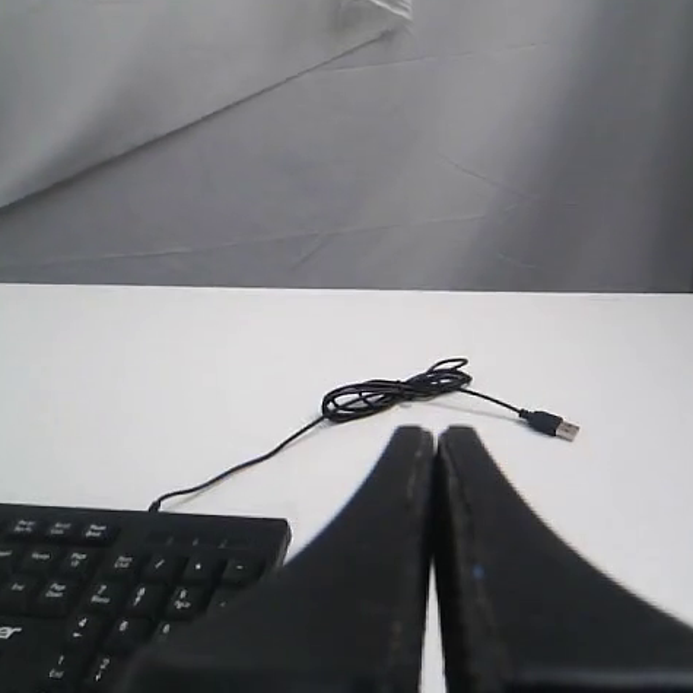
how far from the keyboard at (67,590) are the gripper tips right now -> 297 millimeters.
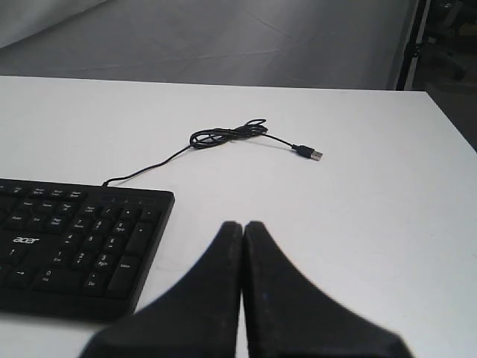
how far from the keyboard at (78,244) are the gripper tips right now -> 254 millimeters.
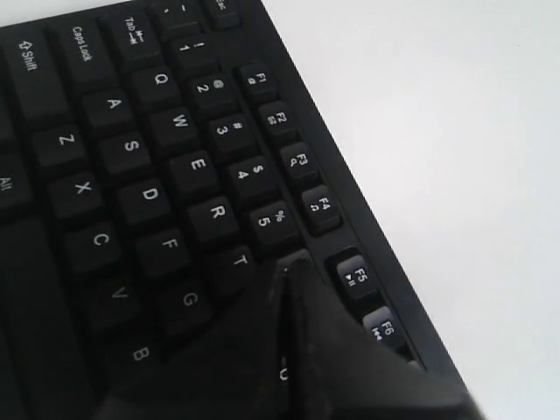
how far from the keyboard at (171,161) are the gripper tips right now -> 68 millimeters.
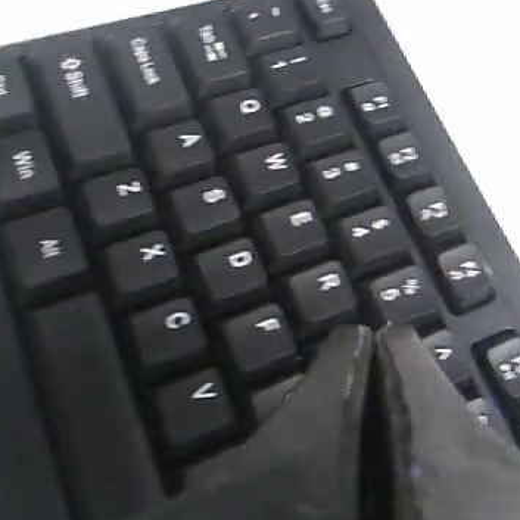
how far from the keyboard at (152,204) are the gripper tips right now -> 93 millimeters.
